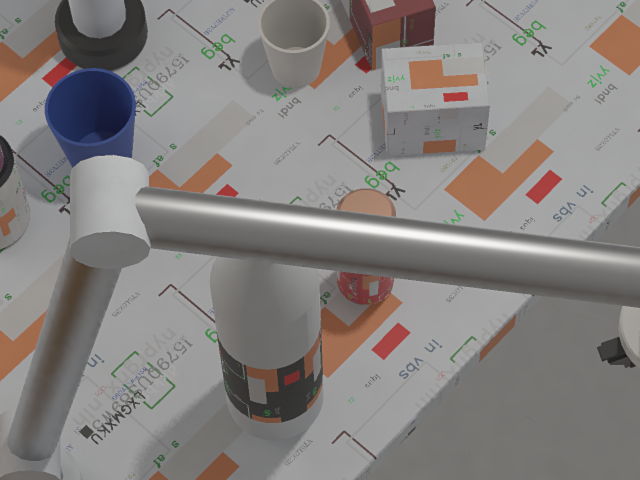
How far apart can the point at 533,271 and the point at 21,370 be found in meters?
0.66

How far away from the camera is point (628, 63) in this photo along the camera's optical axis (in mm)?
1977

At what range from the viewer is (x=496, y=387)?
274.5cm

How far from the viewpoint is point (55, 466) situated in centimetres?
167.0

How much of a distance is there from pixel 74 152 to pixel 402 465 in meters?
0.98

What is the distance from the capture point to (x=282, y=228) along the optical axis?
1.32m

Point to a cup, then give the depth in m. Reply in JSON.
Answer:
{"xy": [92, 114], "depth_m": 1.924}

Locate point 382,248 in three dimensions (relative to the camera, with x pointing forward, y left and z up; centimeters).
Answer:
(132.3, -4.1, -0.6)

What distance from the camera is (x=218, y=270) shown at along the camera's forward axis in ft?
5.25

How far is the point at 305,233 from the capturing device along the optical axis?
1321 millimetres

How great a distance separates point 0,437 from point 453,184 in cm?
50.9

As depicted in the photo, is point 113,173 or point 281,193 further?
point 281,193

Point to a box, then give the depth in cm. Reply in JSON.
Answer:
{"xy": [434, 99], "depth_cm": 186.5}

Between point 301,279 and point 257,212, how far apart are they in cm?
27.0

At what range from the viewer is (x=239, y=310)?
1587 mm

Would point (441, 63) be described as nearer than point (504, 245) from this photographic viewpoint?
No

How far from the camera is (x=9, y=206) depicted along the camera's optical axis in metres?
1.84

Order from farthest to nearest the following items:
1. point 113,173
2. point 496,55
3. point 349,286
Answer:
1. point 496,55
2. point 349,286
3. point 113,173

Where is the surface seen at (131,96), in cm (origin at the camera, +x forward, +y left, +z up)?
(186.0, 17.5, 13.3)
